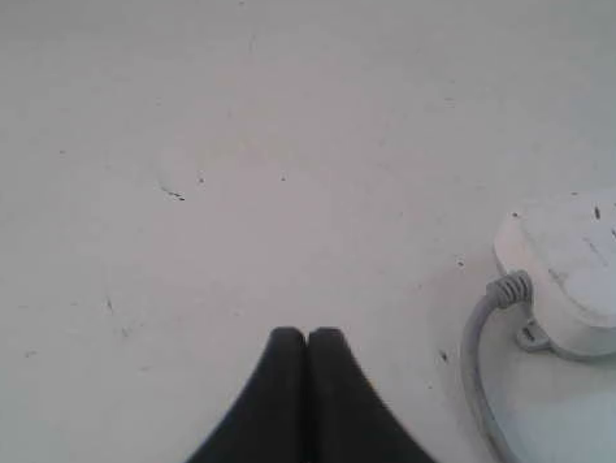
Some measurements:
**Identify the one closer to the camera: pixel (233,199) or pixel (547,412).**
Pixel (547,412)

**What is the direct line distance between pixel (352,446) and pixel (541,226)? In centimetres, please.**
21.5 cm

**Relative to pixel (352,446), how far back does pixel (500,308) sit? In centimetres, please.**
19.3 cm

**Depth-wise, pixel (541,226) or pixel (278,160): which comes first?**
Pixel (541,226)

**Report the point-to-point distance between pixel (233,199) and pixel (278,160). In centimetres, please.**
3.8 cm

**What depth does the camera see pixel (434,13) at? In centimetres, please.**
45.7 cm

